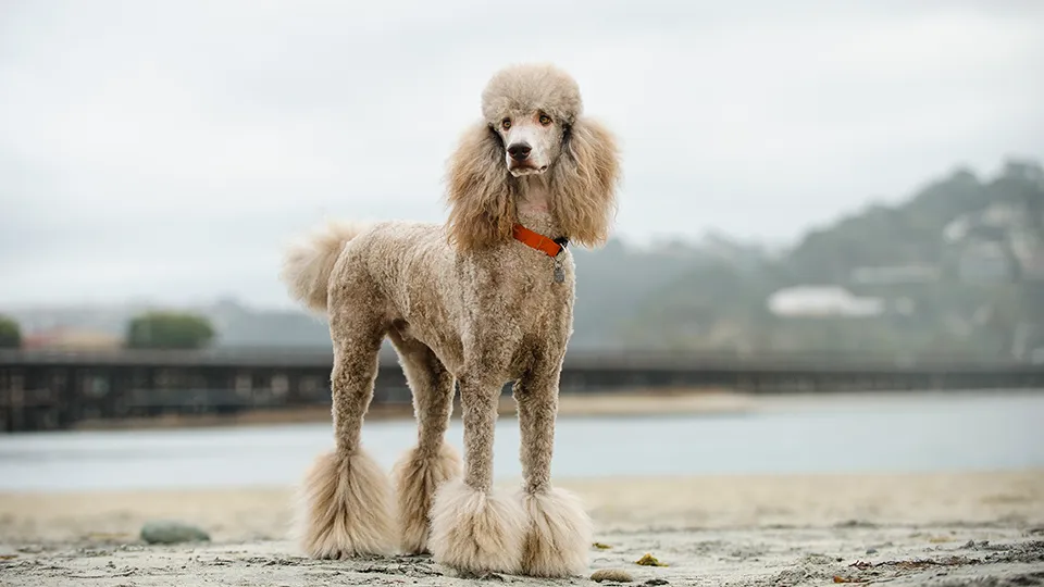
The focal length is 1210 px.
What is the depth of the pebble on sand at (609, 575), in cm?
613.7
